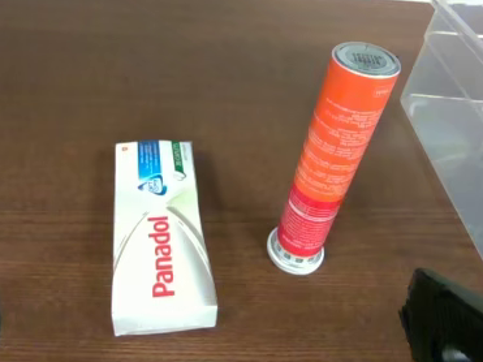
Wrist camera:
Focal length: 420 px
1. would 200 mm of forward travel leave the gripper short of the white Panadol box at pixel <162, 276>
No.
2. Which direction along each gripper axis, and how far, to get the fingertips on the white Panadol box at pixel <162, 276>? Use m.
Go 0.02 m left, 0.08 m down and 0.09 m forward.
